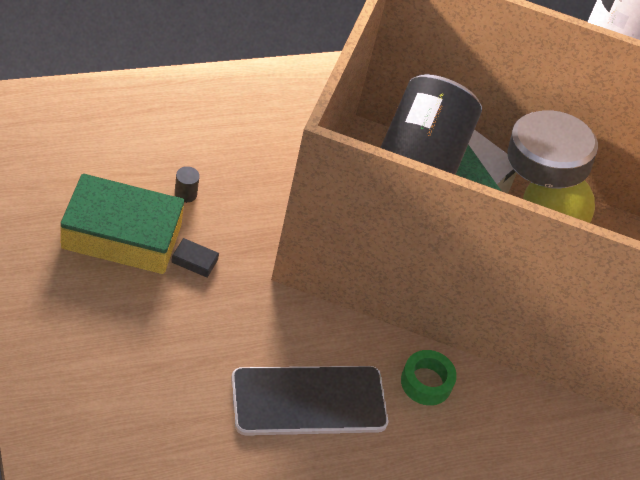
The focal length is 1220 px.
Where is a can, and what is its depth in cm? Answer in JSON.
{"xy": [433, 122], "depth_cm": 110.8}
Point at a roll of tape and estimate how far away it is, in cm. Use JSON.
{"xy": [425, 391], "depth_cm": 113.4}
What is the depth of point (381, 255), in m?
1.125
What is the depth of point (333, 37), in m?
2.578
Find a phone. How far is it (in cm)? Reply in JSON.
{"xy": [308, 400], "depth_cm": 112.1}
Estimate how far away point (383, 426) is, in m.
1.117
